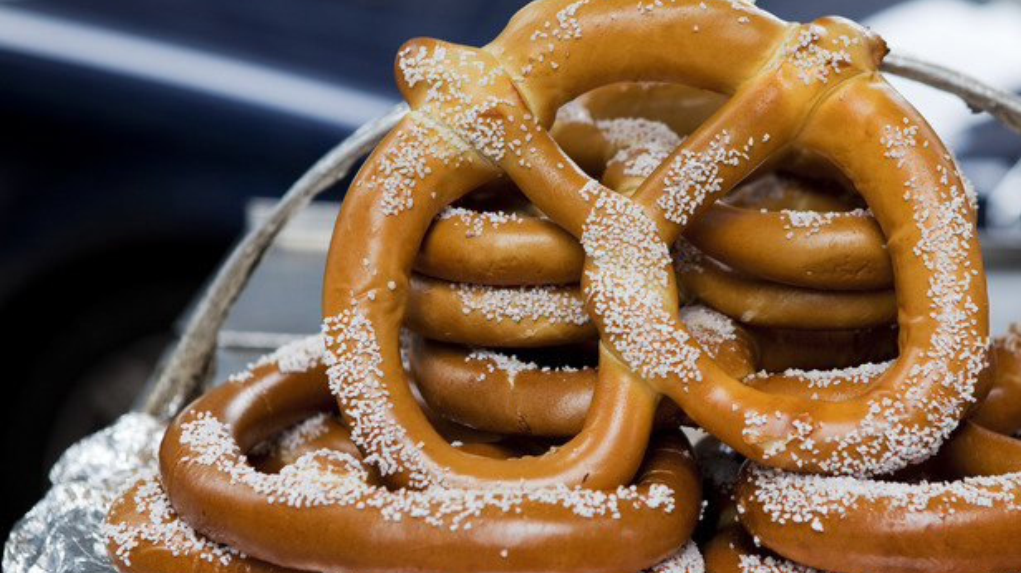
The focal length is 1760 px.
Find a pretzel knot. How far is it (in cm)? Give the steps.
Location: (642, 231)
Edges: (343, 211), (975, 245)
Size in the image = sqrt((975 - 343)^2 + (245 - 211)^2) = 633 px
Real size ≈ 16.5 cm
Distance from the camera = focal length * real size / size in the image = 1760 * 16.5 / 633 = 45.9 cm
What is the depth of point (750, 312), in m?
0.482
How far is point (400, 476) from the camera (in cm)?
45.3
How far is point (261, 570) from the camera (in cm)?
45.1
